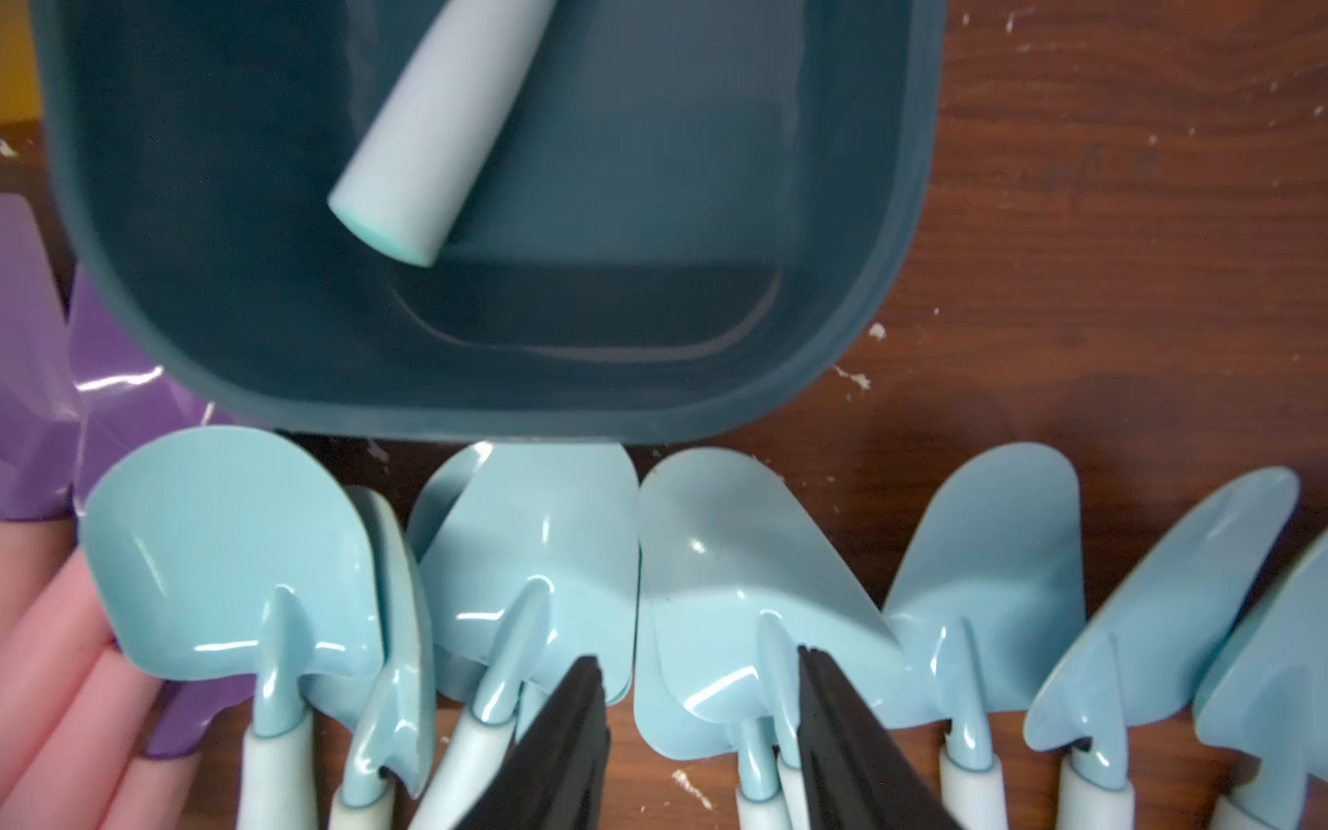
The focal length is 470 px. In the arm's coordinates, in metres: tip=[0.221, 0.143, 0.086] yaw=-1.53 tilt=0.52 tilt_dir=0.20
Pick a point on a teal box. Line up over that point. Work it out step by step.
Teal box: pixel (215, 288)
Where the gripper would land: (701, 600)
Gap right in the image ≈ -0.123 m
Gap up in the image ≈ 0.082 m
Image right, in the arm's axes = (cos(yaw), sin(yaw)) = (cos(-1.53), sin(-1.53)) = (0.041, -0.999)
Image up, in the arm's axes = (-sin(yaw), cos(yaw)) = (0.999, 0.041)
Move = gap right * image right + gap up * image up = -0.123 * (0.041, -0.999) + 0.082 * (0.999, 0.041) = (0.077, 0.126) m
New position = tip + move = (0.221, 0.143) + (0.077, 0.126) = (0.298, 0.269) m
Distance to move = sqrt(0.077^2 + 0.126^2) = 0.148 m
Already lined up (within 0.02 m)? 0.148 >= 0.02, so no
